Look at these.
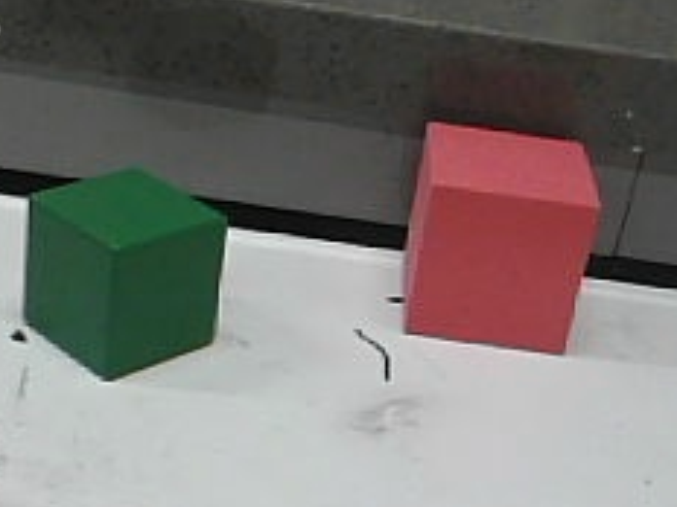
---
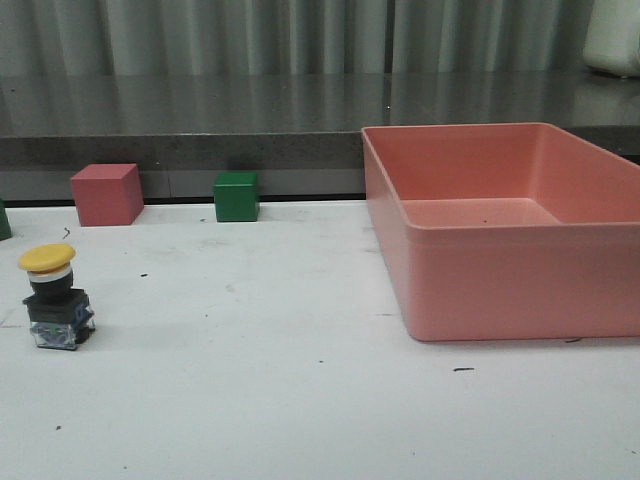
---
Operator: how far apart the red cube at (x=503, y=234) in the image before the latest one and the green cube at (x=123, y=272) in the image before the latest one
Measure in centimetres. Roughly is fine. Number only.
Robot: 13
